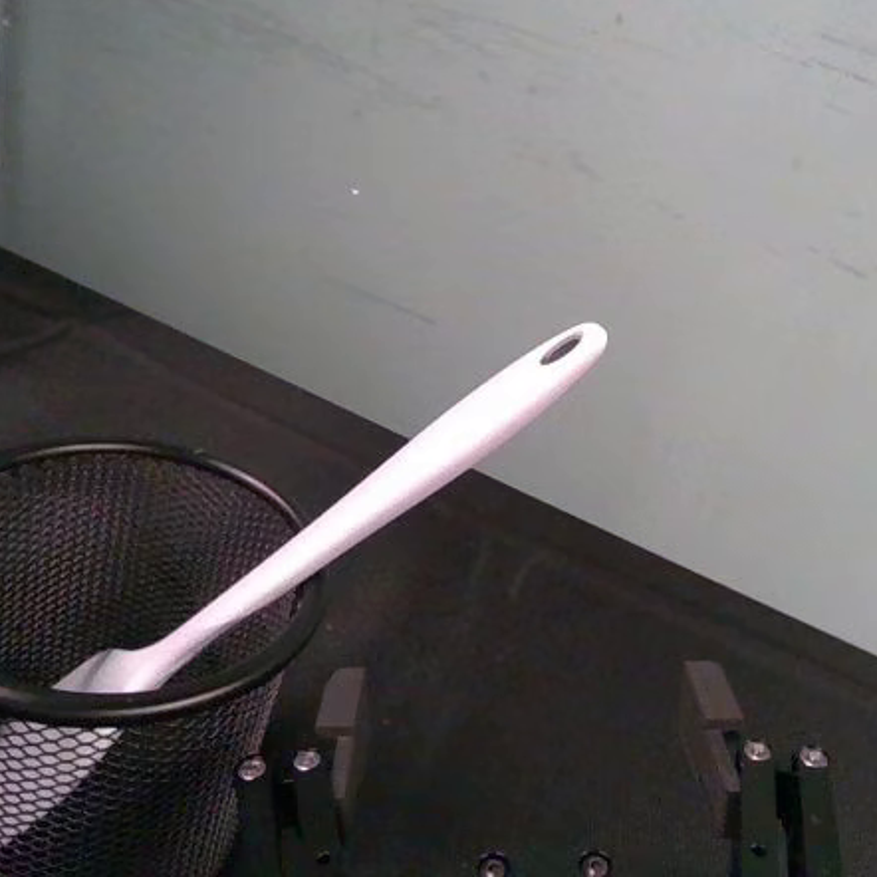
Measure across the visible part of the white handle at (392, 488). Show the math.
Physical size ~ 12.6 cm
Opposite edges: (162, 661), (604, 330)
Size in the image = sqrt((604 - 162)**2 + (661 - 330)**2) = 552 px
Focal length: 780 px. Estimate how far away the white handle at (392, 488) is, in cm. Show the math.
Depth = focal length * physical size / size in the image = 780 * 12.6 / 552 = 17.8 cm
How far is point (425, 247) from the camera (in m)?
0.731
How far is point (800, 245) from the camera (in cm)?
63.1
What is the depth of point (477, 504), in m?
0.407
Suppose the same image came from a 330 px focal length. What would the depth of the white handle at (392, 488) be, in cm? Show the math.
Depth = focal length * physical size / size in the image = 330 * 12.6 / 552 = 7.5 cm
